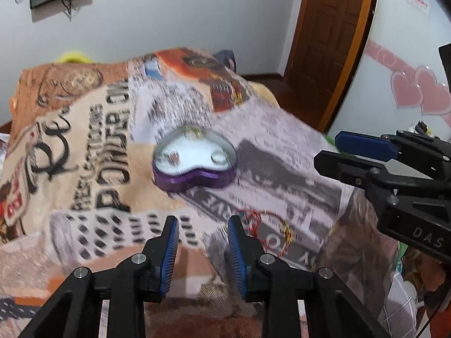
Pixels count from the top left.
Query: Do you know how wide the purple heart-shaped jewelry box at (194, 162) is in inches?
Result: 4.0 inches
Query: Which has more distance from the camera: the wooden door at (328, 30) or the purple heart-shaped jewelry box at (194, 162)?
Result: the wooden door
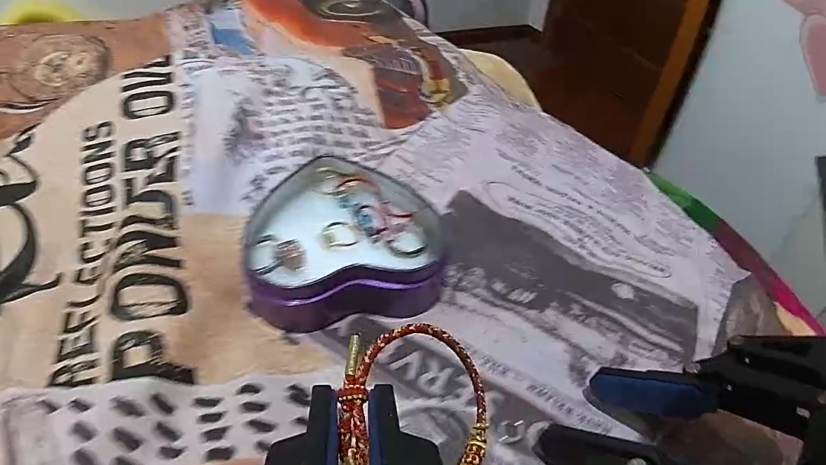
Query: Do you know how wide the purple heart-shaped tin at (347, 295) is in inches?
Result: 3.9 inches
